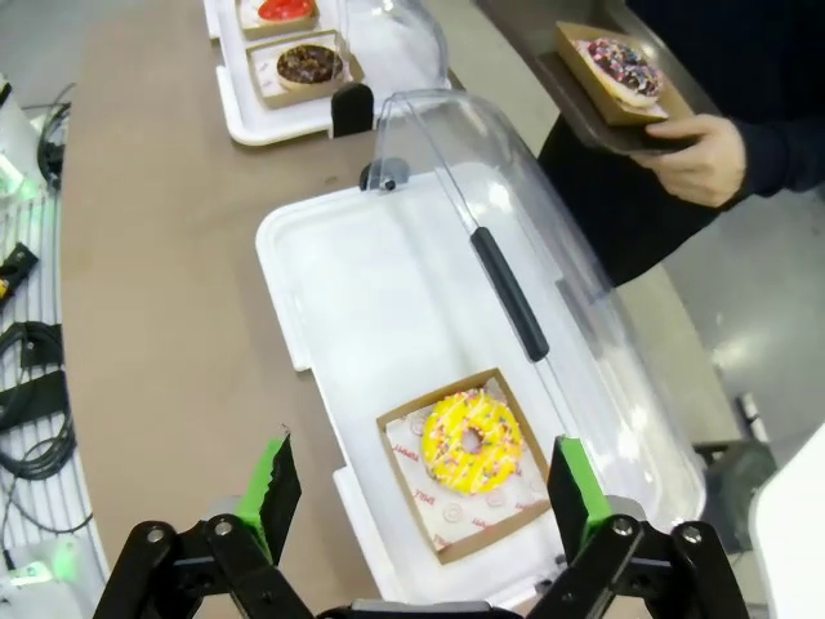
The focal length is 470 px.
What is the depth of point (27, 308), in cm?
56.3
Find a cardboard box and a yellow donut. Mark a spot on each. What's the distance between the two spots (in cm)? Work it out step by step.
Cardboard box: pixel (496, 531), depth ≈ 39.3 cm
Yellow donut: pixel (473, 471), depth ≈ 39.6 cm
Gap across the image ≈ 6.4 cm
Depth gap = 39.6 − 39.3 = 0.3 cm
Distance = √(gap across the image² + depth gap²) = √(6.4² + 0.3²) = 6.4 cm
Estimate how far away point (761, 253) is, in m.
1.890
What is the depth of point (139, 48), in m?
0.604
